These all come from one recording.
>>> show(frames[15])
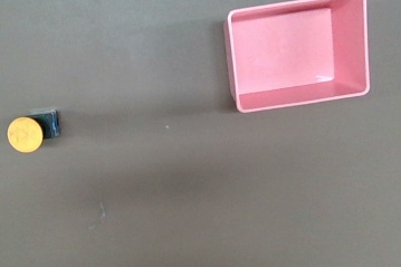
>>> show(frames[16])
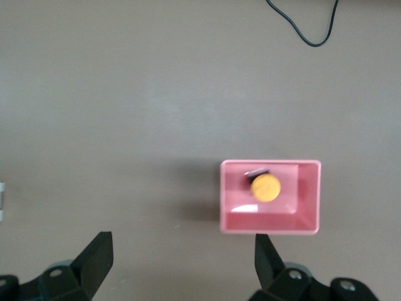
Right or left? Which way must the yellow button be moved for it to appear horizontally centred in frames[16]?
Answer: left
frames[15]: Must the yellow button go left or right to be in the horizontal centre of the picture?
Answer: right
